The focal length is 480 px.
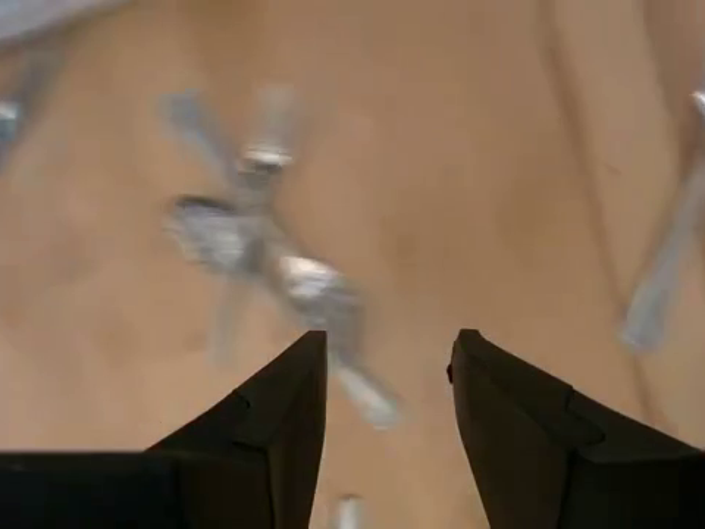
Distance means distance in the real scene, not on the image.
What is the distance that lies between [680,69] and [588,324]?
138 mm

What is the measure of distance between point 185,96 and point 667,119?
265 mm

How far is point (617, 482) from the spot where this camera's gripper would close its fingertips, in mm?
60

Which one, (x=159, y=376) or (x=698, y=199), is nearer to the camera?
(x=698, y=199)

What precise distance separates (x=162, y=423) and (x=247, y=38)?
247mm

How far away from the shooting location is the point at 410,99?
26.2cm

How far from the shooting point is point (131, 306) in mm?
305

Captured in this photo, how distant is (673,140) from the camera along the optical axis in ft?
0.799

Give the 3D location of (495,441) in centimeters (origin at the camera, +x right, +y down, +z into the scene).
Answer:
(2.6, 3.2, 8.4)

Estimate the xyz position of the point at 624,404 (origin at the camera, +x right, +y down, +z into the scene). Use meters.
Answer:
(0.153, 0.079, 0.264)

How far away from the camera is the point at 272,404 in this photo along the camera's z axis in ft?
0.222

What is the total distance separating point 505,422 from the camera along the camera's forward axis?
7.9cm

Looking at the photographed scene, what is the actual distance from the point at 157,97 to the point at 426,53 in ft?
0.523

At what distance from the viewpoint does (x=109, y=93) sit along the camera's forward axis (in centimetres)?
28.8

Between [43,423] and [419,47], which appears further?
[43,423]

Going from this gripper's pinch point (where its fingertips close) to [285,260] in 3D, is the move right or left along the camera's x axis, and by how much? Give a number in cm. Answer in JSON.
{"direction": "left", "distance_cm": 5.0}

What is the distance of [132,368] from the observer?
310mm

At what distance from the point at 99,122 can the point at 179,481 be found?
0.312 m

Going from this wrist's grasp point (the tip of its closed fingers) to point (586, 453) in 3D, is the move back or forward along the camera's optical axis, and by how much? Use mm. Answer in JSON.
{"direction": "back", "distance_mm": 51}

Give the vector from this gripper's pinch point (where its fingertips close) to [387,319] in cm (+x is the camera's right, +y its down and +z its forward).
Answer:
(1.0, 1.2, 17.0)

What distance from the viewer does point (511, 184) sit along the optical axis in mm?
259

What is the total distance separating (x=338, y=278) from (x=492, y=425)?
7.84 inches

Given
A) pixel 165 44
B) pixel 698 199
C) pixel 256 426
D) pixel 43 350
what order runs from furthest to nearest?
pixel 43 350 > pixel 165 44 > pixel 698 199 > pixel 256 426

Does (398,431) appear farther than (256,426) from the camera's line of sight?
Yes

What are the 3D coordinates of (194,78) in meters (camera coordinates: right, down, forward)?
(-0.093, -0.109, 0.279)

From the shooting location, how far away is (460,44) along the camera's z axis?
25.4cm

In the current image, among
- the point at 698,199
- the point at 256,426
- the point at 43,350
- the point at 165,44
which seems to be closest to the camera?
the point at 256,426
